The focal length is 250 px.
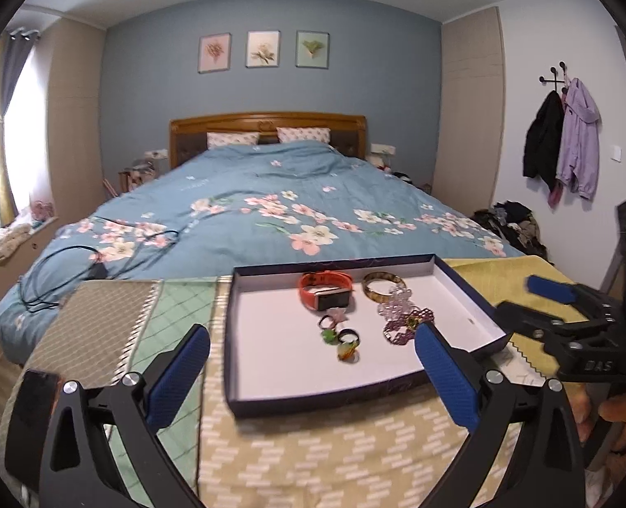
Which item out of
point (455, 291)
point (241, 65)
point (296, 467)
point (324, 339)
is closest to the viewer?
point (296, 467)

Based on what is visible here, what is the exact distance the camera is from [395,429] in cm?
15.9

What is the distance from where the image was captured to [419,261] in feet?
1.198

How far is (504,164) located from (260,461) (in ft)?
7.327

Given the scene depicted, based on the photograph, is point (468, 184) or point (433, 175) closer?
point (468, 184)

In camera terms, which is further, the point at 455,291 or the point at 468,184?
the point at 468,184

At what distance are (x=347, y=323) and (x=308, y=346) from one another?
0.055m

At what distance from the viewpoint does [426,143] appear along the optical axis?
2.328m

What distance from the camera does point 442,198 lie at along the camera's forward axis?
2.386m

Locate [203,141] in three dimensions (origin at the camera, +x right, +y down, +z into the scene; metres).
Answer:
(-0.972, -1.005, 1.943)

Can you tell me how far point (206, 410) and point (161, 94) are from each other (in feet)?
8.704

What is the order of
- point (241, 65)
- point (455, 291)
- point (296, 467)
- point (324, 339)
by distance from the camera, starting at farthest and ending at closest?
point (241, 65) > point (455, 291) > point (324, 339) > point (296, 467)

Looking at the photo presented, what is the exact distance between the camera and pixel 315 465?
0.134 m

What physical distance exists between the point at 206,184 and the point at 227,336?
0.954 metres

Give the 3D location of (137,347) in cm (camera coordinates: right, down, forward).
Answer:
(-18.7, 10.1, 21.0)

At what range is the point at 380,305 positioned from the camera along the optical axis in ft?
0.962

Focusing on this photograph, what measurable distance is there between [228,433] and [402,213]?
0.955m

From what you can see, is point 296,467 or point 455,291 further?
point 455,291

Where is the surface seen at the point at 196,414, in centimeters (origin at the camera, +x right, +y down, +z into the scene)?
(-9.5, 13.1, 16.0)

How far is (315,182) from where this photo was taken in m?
1.302

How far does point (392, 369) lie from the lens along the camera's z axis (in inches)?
8.50

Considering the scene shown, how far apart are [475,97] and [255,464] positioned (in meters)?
2.624

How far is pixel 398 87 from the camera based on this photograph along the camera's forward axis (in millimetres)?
2016
